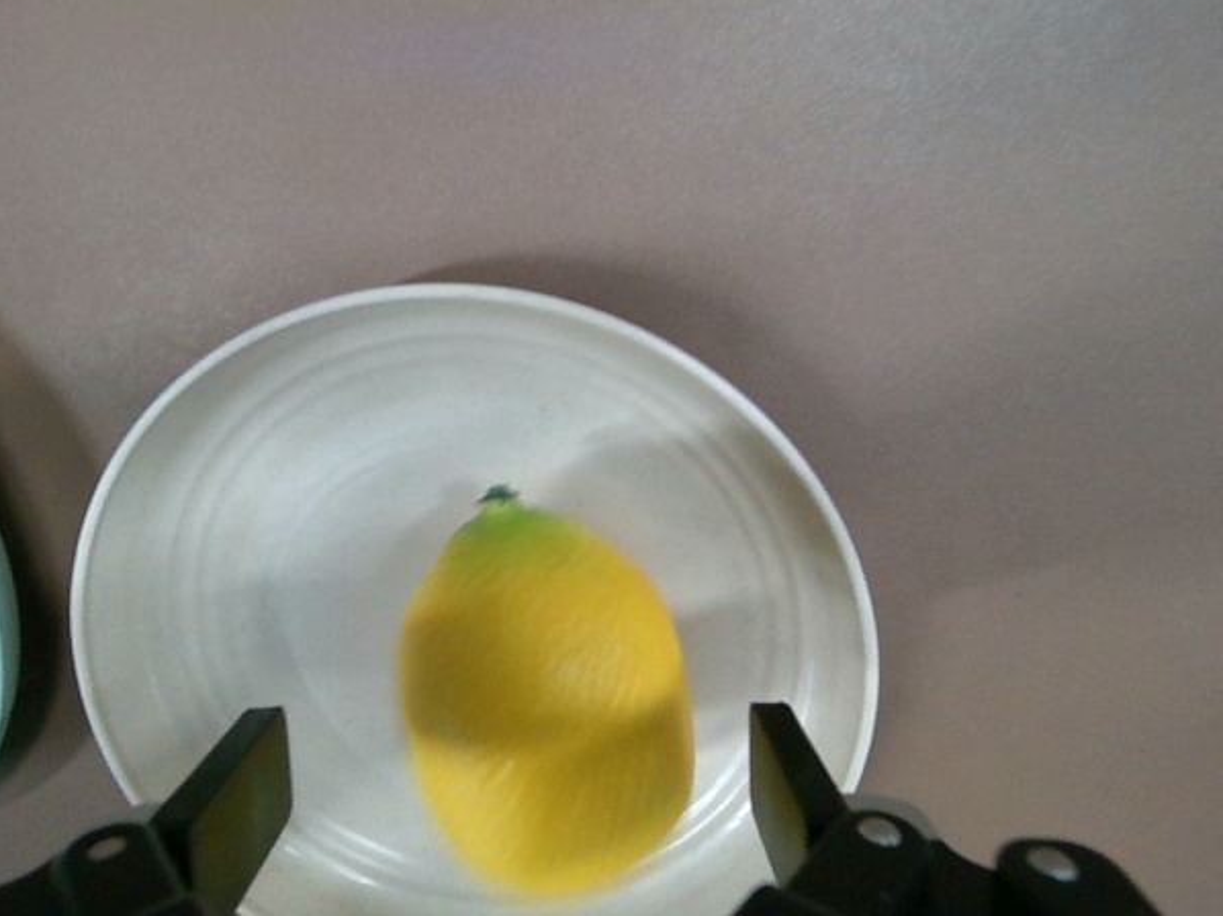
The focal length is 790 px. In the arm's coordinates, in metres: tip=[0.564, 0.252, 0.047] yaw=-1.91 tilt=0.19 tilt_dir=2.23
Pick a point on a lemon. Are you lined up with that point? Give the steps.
Lemon: pixel (549, 696)
Spot straight below the gripper: (521, 716)
Gap right in the picture ≈ 0.008 m
Gap up in the picture ≈ 0.011 m
Picture right, in the arm's axes = (cos(yaw), sin(yaw)) = (cos(-1.91), sin(-1.91)) = (-0.333, -0.943)
Picture up, in the arm's axes = (-sin(yaw), cos(yaw)) = (0.943, -0.333)
Move = gap right × picture right + gap up × picture up = 0.008 × (-0.333, -0.943) + 0.011 × (0.943, -0.333) = (0.008, -0.011) m
Goal = tip + move = (0.564, 0.252) + (0.008, -0.011) = (0.572, 0.241) m
Length of the move = √(0.008² + (-0.011)²) = 0.014 m
Lined up (within 0.02 m)? 0.014 < 0.02, so yes
